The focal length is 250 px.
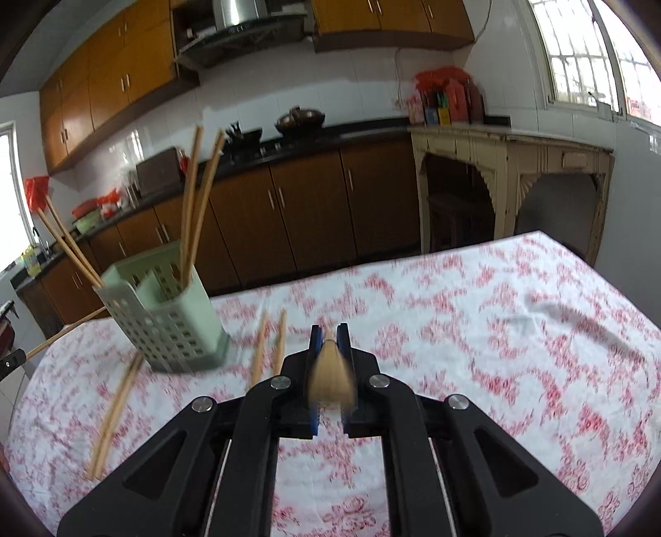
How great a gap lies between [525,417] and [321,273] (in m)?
1.47

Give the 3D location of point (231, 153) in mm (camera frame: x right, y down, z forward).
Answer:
(-615, -710, 1386)

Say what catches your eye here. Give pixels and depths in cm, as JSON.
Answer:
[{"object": "holder", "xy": [165, 318], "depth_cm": 22.1}, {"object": "cream side table", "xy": [517, 165], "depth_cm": 53.3}]

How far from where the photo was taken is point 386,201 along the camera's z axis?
4.573 feet

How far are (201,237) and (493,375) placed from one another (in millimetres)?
1519

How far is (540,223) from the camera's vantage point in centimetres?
115.2

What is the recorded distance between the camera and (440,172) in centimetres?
127.8

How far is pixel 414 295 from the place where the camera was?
32.2 centimetres

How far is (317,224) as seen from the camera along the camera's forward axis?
4.667ft

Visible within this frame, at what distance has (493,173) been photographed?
609mm

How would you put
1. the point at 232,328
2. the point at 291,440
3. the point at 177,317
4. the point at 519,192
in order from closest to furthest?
the point at 291,440 → the point at 177,317 → the point at 232,328 → the point at 519,192

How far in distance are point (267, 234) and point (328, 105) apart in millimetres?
1041

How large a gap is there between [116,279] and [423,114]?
1.96m

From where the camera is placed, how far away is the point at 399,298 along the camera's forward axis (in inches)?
12.77

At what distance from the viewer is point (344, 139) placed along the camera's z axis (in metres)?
1.26

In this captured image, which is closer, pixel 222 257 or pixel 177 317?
pixel 177 317

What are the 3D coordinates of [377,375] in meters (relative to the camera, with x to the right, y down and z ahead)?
(0.016, 0.037, 0.081)

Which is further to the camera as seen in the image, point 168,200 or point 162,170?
point 162,170
